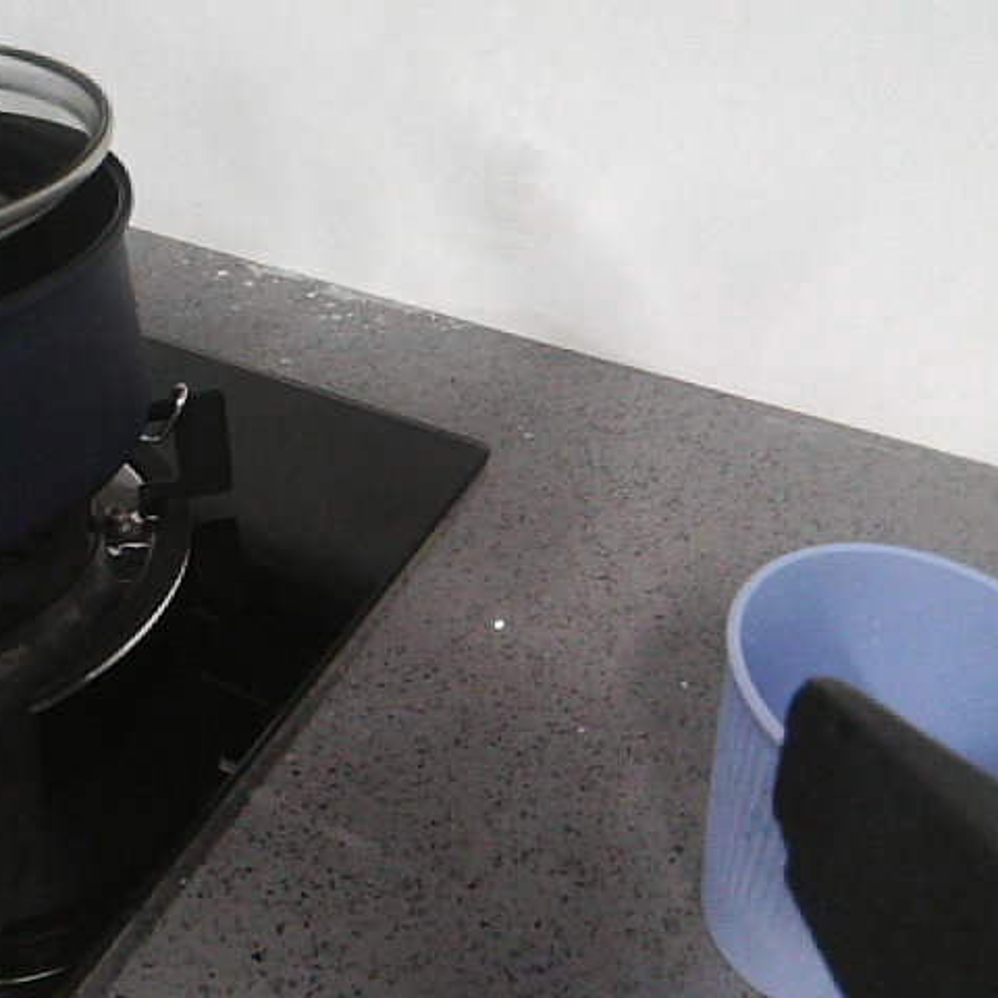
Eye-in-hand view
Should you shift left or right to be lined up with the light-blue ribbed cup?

Right.

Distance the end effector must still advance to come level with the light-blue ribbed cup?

Around 12.7 cm.

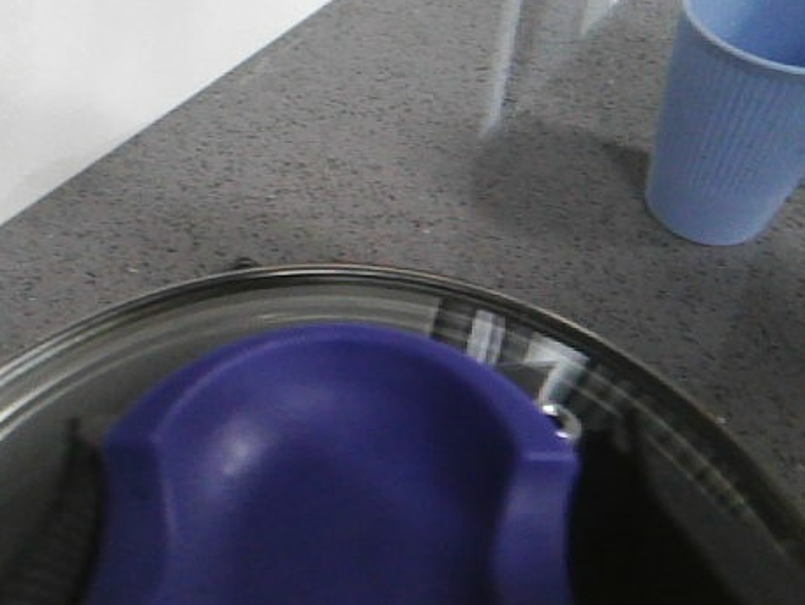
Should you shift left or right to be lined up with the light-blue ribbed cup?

Right.

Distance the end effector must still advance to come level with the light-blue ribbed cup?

Around 28.6 cm.

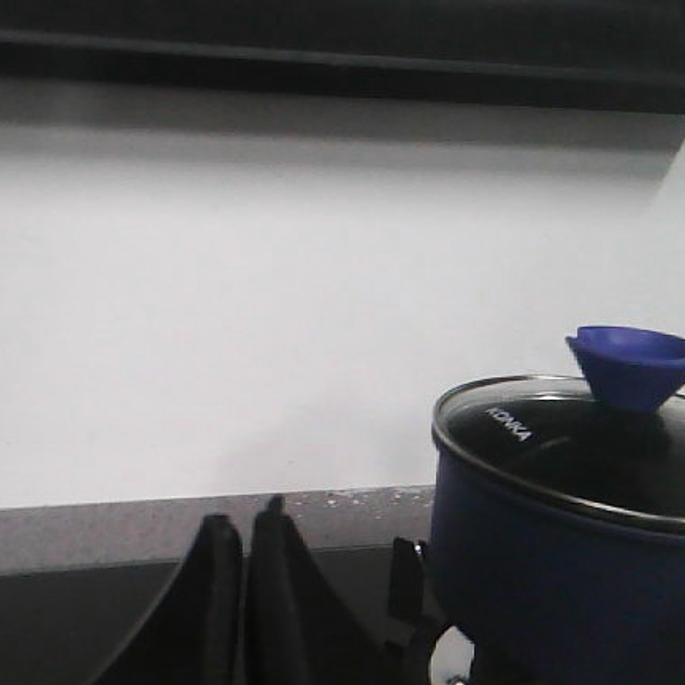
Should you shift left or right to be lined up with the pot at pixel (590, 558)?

Right.

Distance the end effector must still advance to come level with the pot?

Around 15.4 cm.

